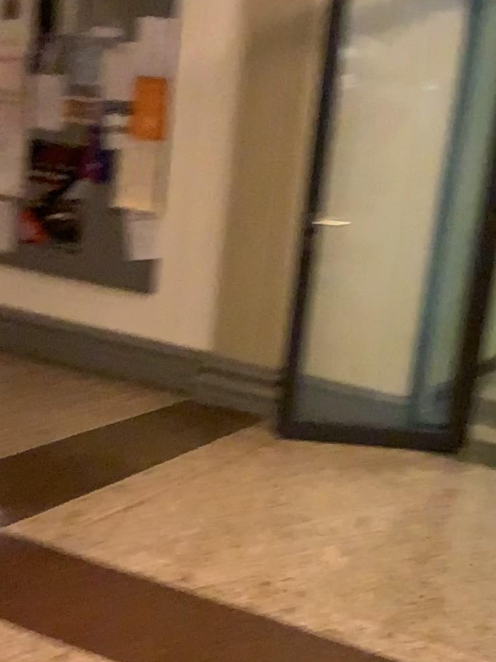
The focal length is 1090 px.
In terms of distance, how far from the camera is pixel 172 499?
414cm

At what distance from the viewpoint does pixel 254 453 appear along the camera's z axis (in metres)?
4.82

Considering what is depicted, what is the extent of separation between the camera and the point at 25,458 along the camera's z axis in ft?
14.5

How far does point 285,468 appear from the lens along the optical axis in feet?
15.3

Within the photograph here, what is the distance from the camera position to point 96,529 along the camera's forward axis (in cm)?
375

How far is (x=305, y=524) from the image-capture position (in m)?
4.02
